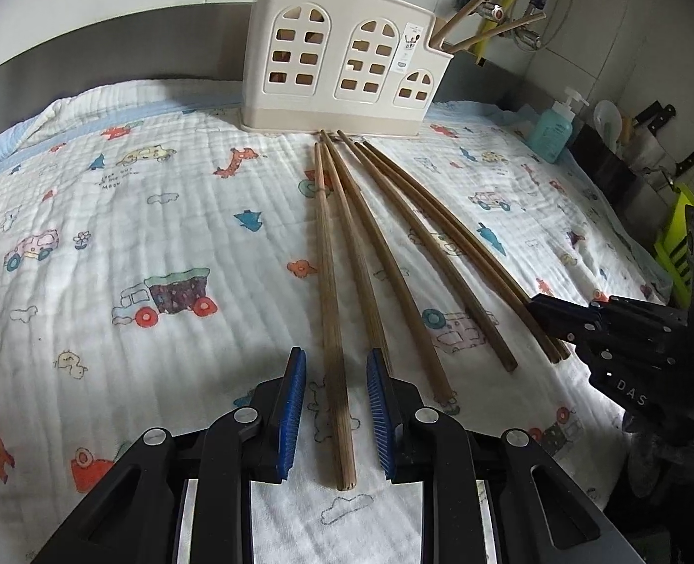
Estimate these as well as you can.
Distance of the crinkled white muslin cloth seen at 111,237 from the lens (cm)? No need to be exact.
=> 14 cm
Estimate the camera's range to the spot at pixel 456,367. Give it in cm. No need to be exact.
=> 14 cm
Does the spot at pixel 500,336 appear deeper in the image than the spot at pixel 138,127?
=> no
